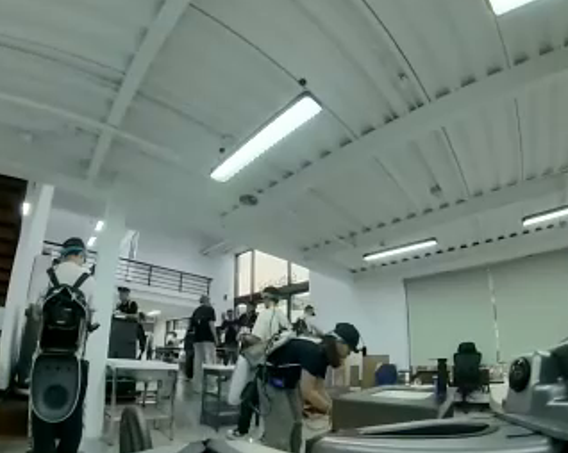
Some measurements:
What distance is the point at x=13, y=164 from the camera at? Tell me briefly. Approximately 1.85 m.
Estimate the true distance between the point at x=215, y=66 and the point at x=254, y=175. Tell me briefly. Straight line: 1.34 m.
ok so the point at x=115, y=209 and the point at x=281, y=243, which one is further away from the camera in this shot
Answer in a sentence. That would be the point at x=281, y=243.
Give me the direct distance from the point at x=115, y=209 to the point at x=447, y=348. Tell me briefly. ~5.84 m
Is the camera closer to the point at x=252, y=66 than to the point at x=447, y=348? Yes
Need the camera-distance difference: the point at x=254, y=175 minus the point at x=215, y=66. Tell me briefly. Something like 1.20 m.
